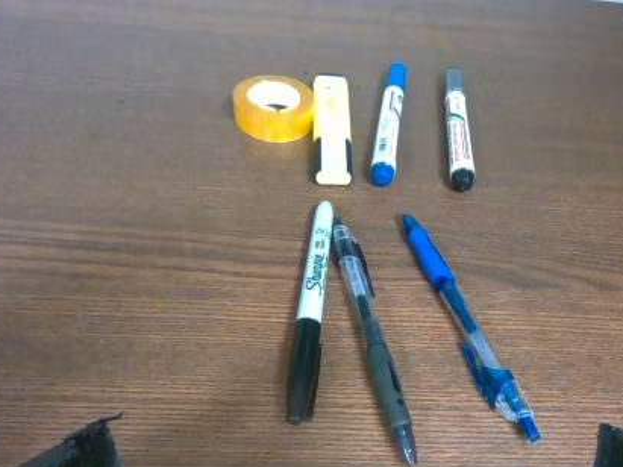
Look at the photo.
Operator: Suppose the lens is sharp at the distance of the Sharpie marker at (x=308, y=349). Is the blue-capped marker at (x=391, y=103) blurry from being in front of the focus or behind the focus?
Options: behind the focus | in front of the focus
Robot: behind the focus
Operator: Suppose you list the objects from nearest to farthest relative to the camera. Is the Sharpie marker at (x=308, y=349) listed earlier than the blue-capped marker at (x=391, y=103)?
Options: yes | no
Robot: yes
